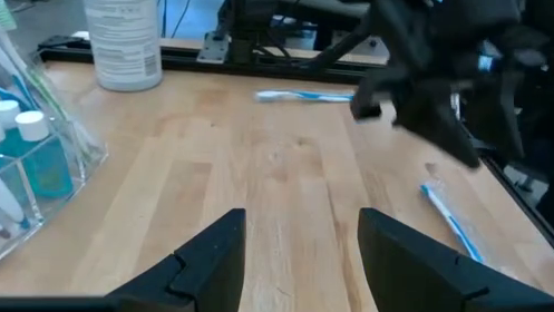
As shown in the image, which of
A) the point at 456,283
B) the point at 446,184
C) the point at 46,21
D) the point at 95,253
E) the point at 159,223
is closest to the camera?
the point at 456,283

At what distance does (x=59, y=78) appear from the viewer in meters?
0.598

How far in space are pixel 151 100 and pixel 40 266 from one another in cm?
31.9

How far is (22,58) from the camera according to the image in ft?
1.096

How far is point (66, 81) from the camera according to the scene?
1.933ft

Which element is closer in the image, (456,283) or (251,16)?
(456,283)

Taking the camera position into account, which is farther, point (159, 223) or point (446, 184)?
point (446, 184)

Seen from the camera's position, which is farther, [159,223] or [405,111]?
[159,223]

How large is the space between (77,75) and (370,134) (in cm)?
50.2

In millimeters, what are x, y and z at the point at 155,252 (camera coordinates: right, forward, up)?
(-112, 328, -89)

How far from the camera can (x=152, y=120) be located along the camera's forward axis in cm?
51.6

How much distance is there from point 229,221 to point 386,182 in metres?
0.384

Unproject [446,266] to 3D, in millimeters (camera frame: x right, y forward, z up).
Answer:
(32, 69, -21)

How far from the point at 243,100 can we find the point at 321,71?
6.88 inches

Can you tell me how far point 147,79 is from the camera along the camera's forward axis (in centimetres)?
58.4

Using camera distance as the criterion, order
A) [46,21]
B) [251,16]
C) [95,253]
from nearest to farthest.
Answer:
[95,253]
[251,16]
[46,21]

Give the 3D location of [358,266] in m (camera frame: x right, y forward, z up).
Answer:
(0.076, 0.338, -0.104)

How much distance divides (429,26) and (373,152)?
0.681 ft

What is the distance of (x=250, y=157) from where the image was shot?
464 mm

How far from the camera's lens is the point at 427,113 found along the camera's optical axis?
0.312 meters

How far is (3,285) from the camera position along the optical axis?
0.284m

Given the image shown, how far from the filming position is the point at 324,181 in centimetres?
43.9

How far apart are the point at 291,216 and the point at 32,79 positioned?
29.0 centimetres
